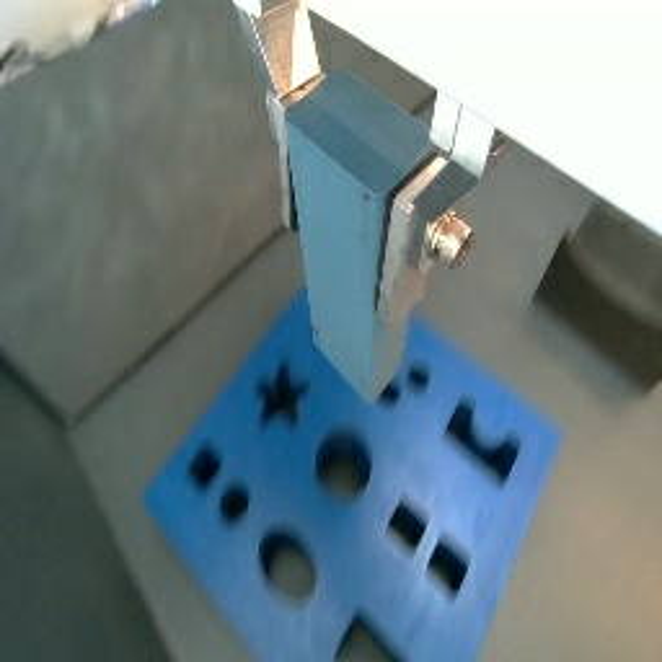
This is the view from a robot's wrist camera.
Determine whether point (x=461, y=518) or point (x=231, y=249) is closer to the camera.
Closer: point (x=461, y=518)
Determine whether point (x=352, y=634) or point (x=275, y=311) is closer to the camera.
Closer: point (x=352, y=634)
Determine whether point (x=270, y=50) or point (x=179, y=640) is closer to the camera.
Closer: point (x=270, y=50)
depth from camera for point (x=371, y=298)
Estimated at 0.141 meters.
